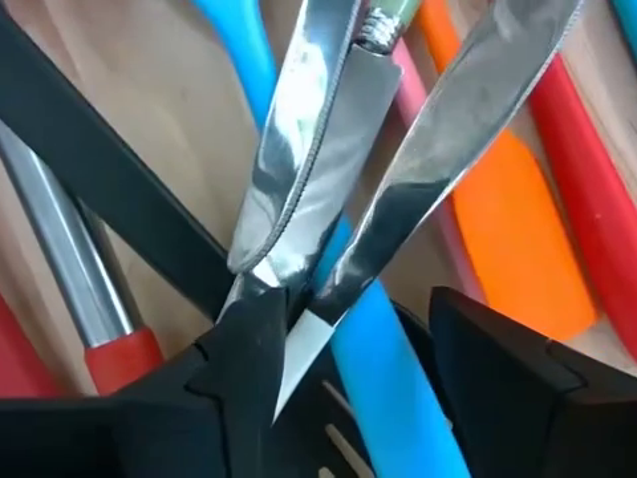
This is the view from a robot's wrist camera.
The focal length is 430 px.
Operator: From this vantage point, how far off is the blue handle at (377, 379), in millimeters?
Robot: 104 millimeters
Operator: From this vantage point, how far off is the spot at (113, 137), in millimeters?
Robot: 117 millimeters
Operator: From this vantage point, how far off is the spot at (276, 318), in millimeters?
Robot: 93 millimeters
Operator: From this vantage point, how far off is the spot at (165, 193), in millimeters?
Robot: 120 millimeters
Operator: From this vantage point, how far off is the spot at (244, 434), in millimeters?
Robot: 72 millimeters
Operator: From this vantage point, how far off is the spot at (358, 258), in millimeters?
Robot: 101 millimeters
